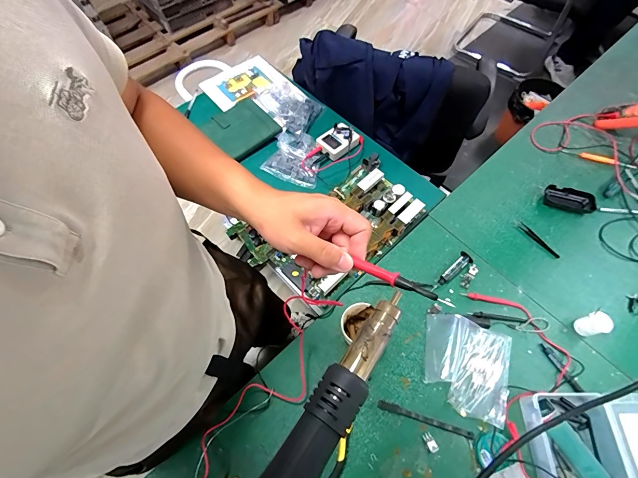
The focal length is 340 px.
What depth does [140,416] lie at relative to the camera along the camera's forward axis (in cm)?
35.6

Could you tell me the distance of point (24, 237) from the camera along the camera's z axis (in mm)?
190

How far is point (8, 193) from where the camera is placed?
7.36 inches

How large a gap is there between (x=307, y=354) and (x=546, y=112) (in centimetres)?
96.6

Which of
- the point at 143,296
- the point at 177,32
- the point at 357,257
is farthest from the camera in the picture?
the point at 177,32

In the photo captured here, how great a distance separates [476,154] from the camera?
192.6cm

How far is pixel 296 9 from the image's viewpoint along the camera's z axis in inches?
95.07

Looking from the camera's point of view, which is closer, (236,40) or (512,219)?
(512,219)

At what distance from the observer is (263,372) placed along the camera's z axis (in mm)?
635

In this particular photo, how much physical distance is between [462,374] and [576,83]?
972 mm

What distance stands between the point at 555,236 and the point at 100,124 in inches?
34.56

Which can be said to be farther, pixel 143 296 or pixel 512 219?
pixel 512 219

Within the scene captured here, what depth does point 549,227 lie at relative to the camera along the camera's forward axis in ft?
2.58

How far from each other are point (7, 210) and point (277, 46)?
2448 millimetres

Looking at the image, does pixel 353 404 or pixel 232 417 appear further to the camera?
pixel 232 417

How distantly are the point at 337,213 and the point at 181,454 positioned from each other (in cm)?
53.2

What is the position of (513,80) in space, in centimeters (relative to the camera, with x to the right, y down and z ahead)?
(118.7, -97.0, 209.1)

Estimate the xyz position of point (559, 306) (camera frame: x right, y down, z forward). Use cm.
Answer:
(49.3, 13.9, 70.0)

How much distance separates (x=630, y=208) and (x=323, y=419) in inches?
37.13

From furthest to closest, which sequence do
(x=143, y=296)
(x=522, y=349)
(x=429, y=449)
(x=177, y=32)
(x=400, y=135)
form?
1. (x=177, y=32)
2. (x=400, y=135)
3. (x=522, y=349)
4. (x=429, y=449)
5. (x=143, y=296)

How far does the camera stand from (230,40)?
2.22 meters

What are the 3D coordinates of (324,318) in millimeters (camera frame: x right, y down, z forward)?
(10, 159, 683)

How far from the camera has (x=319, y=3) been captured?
2439mm
